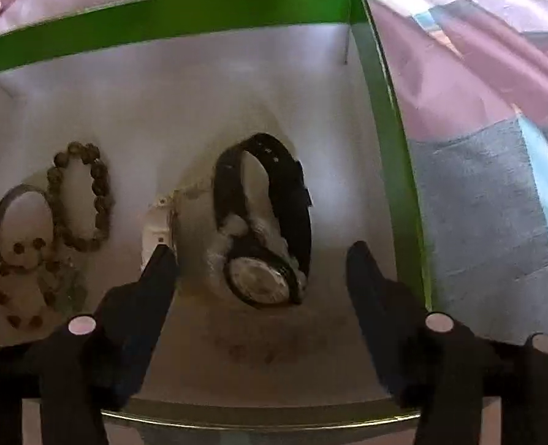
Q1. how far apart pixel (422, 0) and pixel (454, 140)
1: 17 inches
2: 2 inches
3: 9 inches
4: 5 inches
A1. 4

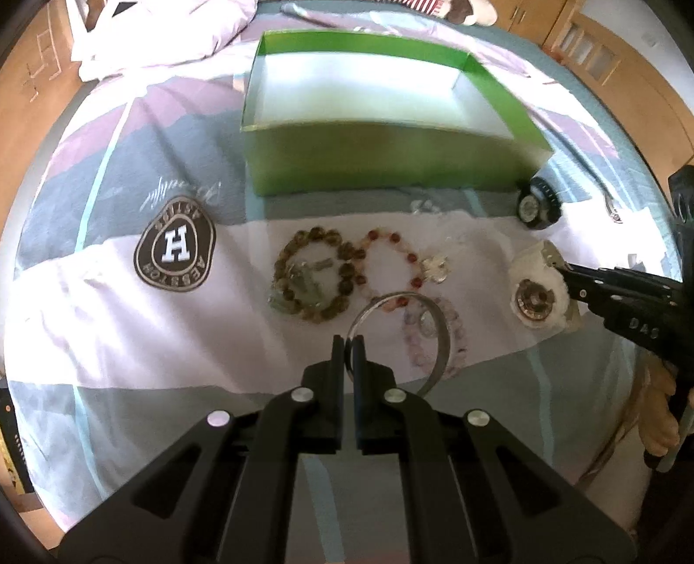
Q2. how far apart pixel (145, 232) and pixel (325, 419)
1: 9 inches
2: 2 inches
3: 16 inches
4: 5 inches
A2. 1

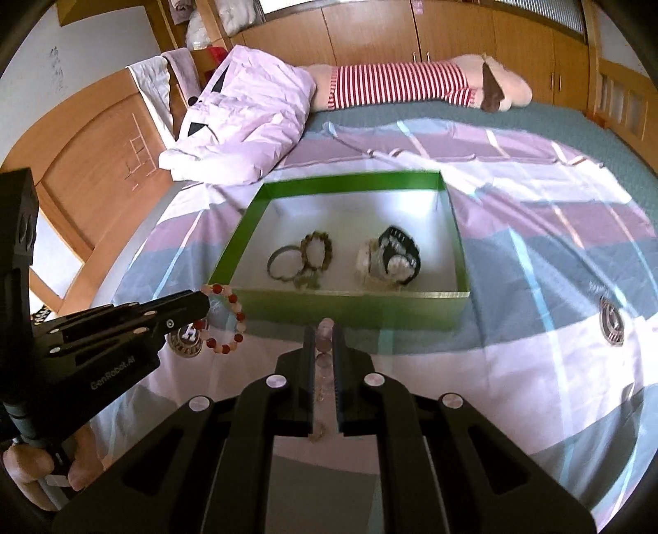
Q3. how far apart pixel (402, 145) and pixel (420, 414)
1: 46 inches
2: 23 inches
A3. 2

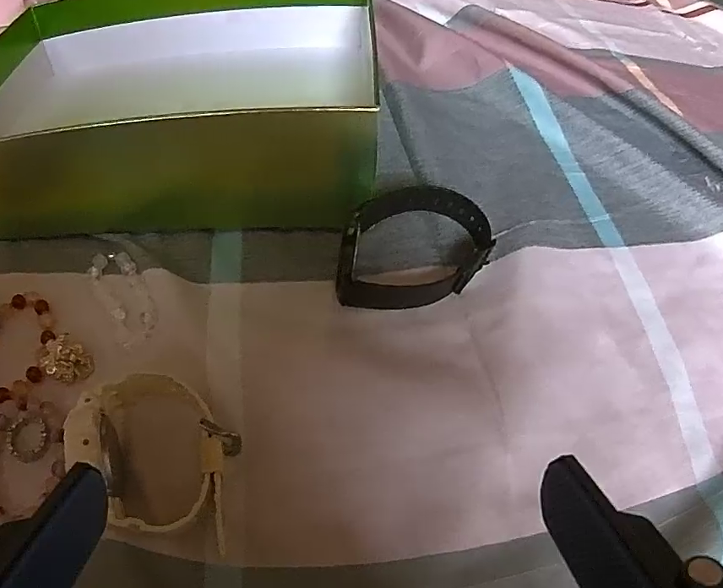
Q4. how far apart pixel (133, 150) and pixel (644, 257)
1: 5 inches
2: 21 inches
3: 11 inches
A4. 3

